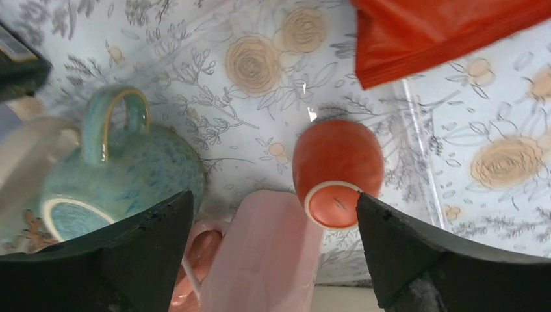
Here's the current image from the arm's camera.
1. To centre the mug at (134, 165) in the frame, would a right or left pan of the camera help?
left
2. Would cropping away the left half of the photo leave the mug in it?
no
